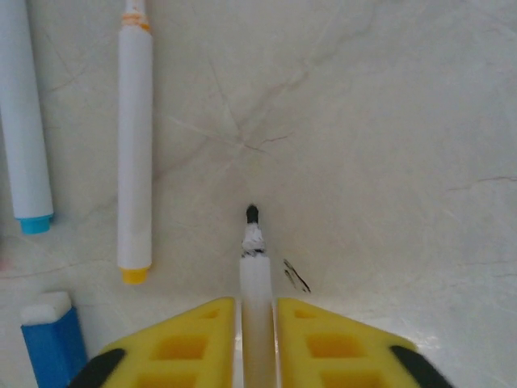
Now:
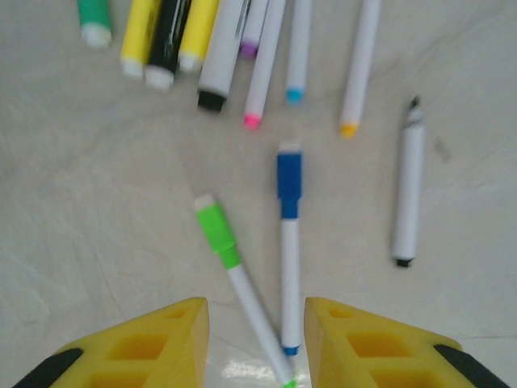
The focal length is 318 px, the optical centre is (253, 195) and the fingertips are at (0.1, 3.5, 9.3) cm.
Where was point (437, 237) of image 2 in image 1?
out of view
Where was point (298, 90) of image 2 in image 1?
[33, 220]
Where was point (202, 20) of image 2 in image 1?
out of view
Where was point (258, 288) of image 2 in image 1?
out of view
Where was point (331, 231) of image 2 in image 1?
out of view
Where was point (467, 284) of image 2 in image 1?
out of view
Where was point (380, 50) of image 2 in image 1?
[175, 117]
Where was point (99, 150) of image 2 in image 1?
out of view
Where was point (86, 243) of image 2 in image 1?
out of view
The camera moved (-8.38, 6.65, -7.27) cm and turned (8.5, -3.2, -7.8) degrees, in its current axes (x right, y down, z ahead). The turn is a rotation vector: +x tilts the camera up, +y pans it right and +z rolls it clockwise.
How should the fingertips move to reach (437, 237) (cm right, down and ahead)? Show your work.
In image 1: out of view, so can't triangulate
Estimated depth: about 16.8 cm
Right of the camera = (x - centre x) * depth / focal length = (437 - 253) * 16.8 / 318 = 9.7 cm
Down from the camera = (y - centre y) * depth / focal length = (237 - 195) * 16.8 / 318 = 2.2 cm
Offset = (right, down, depth) - fingertips = (9.7, 2.2, 16.8) - (0.1, 3.5, 9.3) = (9.6, -1.3, 7.5) cm
If I closed now, would that point be between the fingertips? no
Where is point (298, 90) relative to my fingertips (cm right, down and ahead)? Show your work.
In image 1: (33, 220)
Lens distortion: small
Corrected for the turn = (33, 220) rotated by (-8.5, 3.2, 7.8) degrees = (51, 238)
Disparity in x = 51 - 298 = -247 px
Pixels from centre = 51 - 253 = -202 px
Depth = (focal length * move right - pixels from centre * move ahead) / disparity = (318 * (-8.38) - (-202) * (-7.27)) / (-247) = (-2664.84 - 1468.54) / (-247) = -4133.38 / (-247) = 16.7 cm
Right of the camera = (x - centre x) * depth / focal length = (298 - 253) * 16.7 / 318 = 2.4 cm
Down from the camera = (y - centre y) * depth / focal length = (90 - 195) * 16.7 / 318 = -5.5 cm
Offset = (right, down, depth) - fingertips = (2.4, -5.5, 16.7) - (0.1, 3.5, 9.3) = (2.3, -9.0, 7.4) cm
If I closed now, would that point be between the fingertips? no
